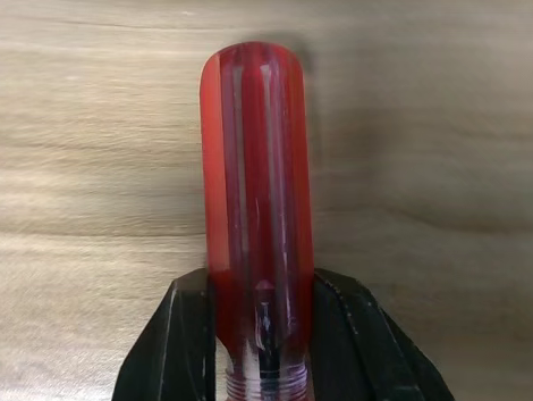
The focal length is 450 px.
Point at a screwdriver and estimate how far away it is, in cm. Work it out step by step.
Location: (252, 81)
Edge pixels: (209, 274), (312, 268)
Size in the image = sqrt((312 - 209)^2 + (274 - 268)^2) = 103 px
Actual size ≈ 2.2 cm
Distance = focal length * actual size / size in the image = 450 * 2.2 / 103 = 9.6 cm
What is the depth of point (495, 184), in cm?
11.1
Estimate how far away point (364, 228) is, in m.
0.112
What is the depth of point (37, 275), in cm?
11.5
